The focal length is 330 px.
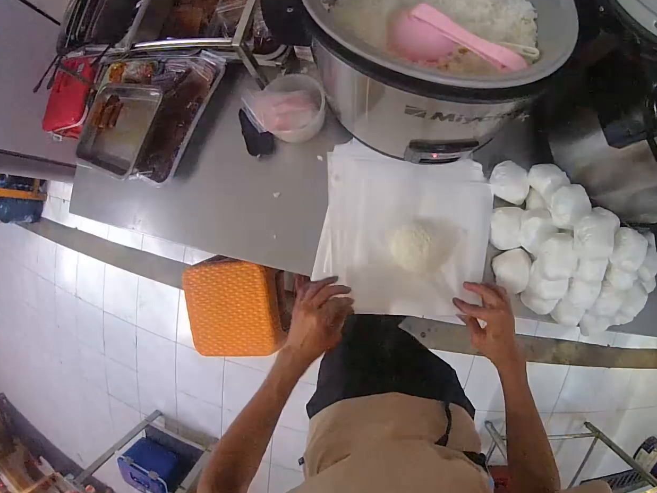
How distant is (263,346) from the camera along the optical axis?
2.920ft

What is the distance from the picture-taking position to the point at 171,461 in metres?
1.345

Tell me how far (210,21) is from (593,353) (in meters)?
2.088

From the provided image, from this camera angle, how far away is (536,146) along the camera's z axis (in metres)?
0.520

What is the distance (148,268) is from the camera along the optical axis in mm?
1426

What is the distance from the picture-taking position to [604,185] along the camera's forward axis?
1.391ft

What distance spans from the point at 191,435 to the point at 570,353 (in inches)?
81.85

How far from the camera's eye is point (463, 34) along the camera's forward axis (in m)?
0.316

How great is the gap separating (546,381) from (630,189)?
51.92 inches

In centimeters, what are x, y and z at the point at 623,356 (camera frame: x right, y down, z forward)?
(170.4, 66.0, 123.8)

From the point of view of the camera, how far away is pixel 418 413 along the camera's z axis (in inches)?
17.61

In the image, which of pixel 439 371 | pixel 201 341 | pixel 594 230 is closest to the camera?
pixel 594 230

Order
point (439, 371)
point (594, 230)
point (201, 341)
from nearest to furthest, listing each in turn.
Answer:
point (594, 230) < point (439, 371) < point (201, 341)

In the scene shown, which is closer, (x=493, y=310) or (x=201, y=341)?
(x=493, y=310)

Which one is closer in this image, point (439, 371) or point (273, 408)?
point (273, 408)

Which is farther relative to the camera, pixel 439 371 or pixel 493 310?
pixel 439 371

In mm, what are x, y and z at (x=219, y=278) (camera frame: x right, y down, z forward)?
(-315, 89, 896)

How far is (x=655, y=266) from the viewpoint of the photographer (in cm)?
44.4

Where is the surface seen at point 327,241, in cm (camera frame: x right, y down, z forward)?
(-0.1, -1.0, 60.1)

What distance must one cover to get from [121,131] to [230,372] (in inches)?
50.38

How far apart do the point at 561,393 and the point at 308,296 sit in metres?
1.596

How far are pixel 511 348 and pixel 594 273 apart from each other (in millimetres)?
202

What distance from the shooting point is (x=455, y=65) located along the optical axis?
377mm
